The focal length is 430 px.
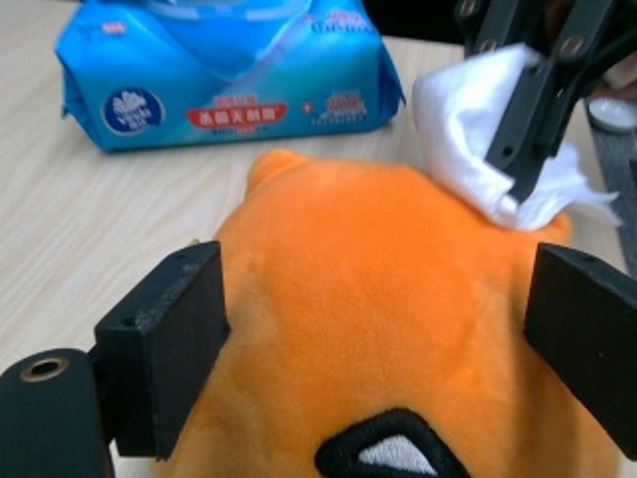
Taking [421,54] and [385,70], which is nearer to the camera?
[385,70]

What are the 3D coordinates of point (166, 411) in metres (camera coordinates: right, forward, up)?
(-0.024, 0.069, -0.027)

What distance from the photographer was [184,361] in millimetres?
76

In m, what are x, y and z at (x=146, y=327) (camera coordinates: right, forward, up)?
(-0.025, 0.065, -0.013)

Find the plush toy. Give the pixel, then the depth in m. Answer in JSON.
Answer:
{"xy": [385, 329], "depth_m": 0.089}

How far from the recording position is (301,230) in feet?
0.39

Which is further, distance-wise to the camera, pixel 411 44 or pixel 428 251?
pixel 411 44

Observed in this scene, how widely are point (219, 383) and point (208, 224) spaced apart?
0.17m

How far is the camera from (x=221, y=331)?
0.09m

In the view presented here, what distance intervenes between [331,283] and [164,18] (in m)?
0.23

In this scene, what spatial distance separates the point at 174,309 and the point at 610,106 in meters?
1.68

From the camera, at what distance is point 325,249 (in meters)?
0.10

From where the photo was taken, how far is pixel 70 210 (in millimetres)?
256

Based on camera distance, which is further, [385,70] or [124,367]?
[385,70]

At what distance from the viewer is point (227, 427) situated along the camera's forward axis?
3.43 inches

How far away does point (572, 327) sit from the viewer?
79 mm

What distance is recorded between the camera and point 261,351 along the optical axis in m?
0.09

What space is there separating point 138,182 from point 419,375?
0.773ft
